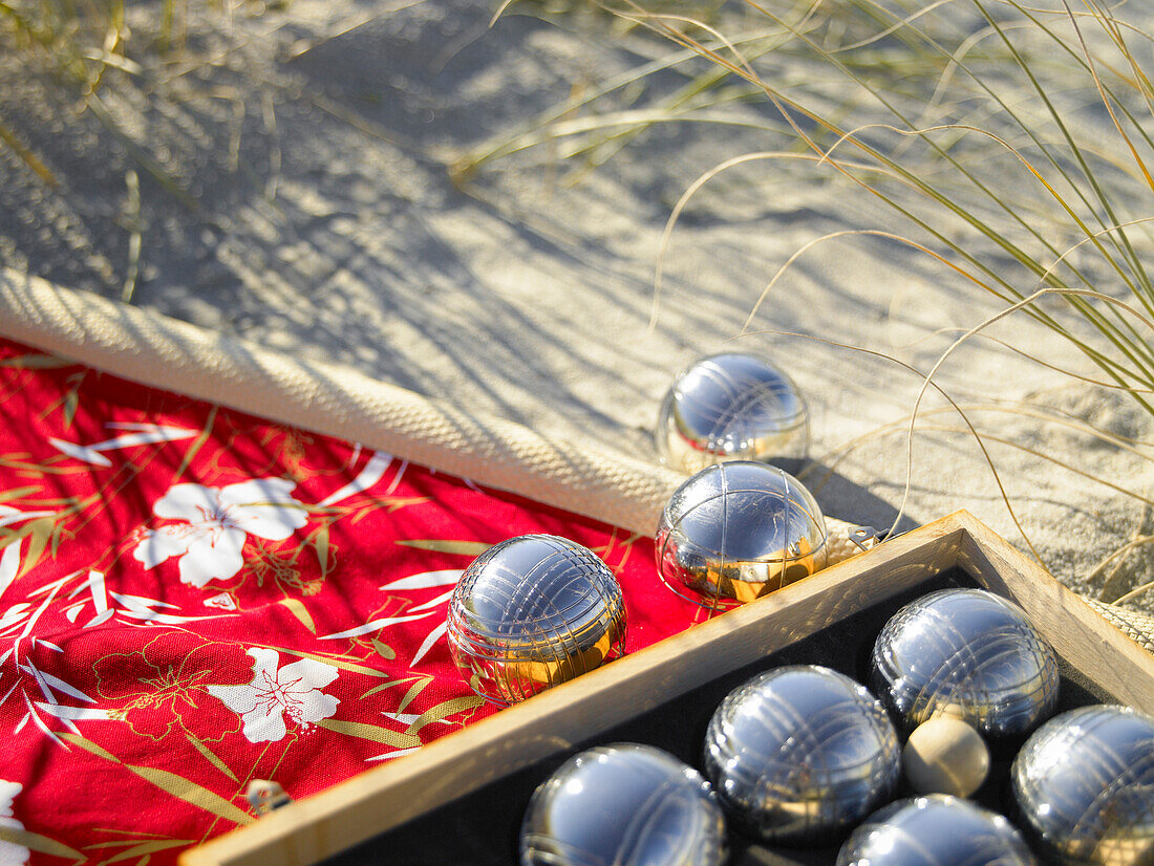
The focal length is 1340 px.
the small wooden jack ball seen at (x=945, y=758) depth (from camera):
0.451m
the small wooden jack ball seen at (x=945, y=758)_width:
0.030m
